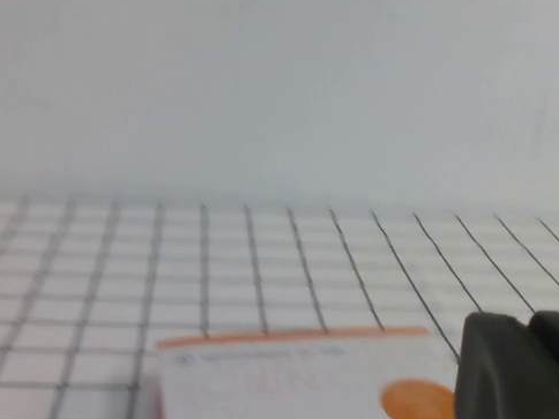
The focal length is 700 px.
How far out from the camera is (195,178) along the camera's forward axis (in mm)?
766

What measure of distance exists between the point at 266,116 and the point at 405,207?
0.20 meters

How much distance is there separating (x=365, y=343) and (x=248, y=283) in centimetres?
18.0

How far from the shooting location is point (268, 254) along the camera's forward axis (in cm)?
68.0

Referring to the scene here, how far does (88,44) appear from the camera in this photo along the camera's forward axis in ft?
2.27

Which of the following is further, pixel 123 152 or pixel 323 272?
pixel 123 152

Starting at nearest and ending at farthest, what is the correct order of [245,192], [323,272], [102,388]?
[102,388] → [323,272] → [245,192]

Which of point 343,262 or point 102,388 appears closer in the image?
point 102,388

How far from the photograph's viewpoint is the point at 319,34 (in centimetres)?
70.8

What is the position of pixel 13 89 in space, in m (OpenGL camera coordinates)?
(-0.271, 0.122, -0.707)

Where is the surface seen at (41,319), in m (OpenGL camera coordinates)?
(-0.187, -0.086, -0.544)

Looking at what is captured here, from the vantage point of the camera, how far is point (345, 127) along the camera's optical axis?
2.483 feet

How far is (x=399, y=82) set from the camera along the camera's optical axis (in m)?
0.74

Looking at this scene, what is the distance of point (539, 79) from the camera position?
755 millimetres

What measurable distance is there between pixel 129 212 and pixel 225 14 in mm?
232

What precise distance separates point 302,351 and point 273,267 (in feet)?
0.70

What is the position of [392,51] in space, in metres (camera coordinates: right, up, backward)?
(0.115, 0.162, -0.724)

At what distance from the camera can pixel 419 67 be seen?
735 millimetres

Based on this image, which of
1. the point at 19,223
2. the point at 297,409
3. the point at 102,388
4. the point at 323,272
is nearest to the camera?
the point at 297,409

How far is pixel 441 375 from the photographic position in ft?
1.44

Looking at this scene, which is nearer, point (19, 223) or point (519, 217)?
point (19, 223)

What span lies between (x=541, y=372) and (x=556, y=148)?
2.475ft

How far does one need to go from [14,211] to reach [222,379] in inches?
16.04
